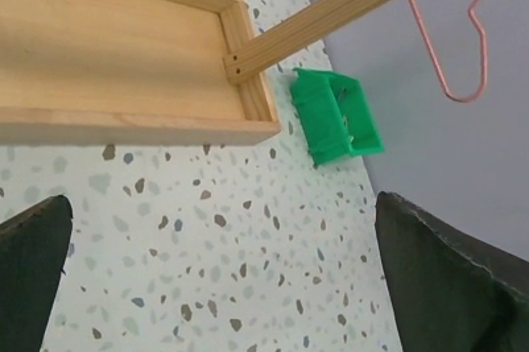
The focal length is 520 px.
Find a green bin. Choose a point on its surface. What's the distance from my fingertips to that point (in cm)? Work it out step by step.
Where the fingertips would meet: pixel (224, 197), depth ≈ 14.8 cm
Green bin: pixel (327, 98), depth ≈ 85.6 cm
Forward = object depth - fingertip depth = 85.6 - 14.8 = 70.8 cm
Right of the fingertips ≈ 13.3 cm
Down from the fingertips ≈ -4.8 cm
Distance = √(forward² + right² + down²) = √(70.8² + 13.3² + (-4.8)²) = 72.2 cm
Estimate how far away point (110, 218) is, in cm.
55.1
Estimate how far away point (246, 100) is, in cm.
78.4
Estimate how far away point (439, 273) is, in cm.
9.9
